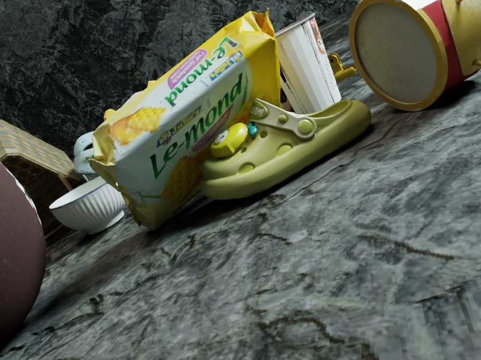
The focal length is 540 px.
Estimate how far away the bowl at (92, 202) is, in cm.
77.9
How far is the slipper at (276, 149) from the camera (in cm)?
54.7
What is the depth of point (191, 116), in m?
0.56
